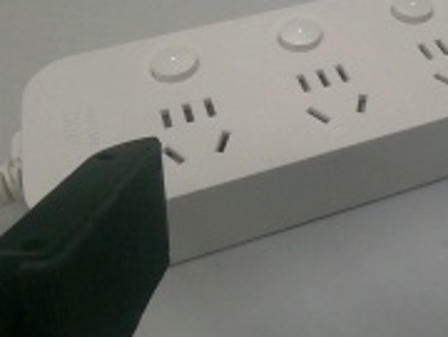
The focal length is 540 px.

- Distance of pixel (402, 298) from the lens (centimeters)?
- 15.0 centimeters
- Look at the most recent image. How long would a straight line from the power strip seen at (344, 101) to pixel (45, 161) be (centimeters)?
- 8.5 centimeters
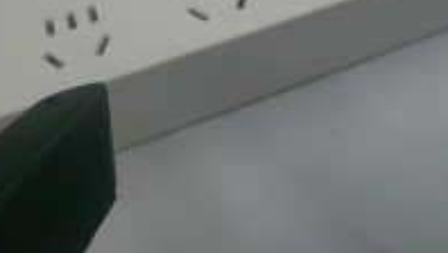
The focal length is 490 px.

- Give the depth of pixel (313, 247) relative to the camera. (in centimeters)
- 13.3 centimeters
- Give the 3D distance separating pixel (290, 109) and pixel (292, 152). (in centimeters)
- 1.6 centimeters
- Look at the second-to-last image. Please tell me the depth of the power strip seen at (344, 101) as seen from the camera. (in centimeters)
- 15.6 centimeters
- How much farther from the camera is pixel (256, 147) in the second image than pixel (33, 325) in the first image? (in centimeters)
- 8.4 centimeters
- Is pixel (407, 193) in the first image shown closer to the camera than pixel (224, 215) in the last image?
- no
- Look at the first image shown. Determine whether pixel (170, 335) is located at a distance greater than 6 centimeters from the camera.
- yes
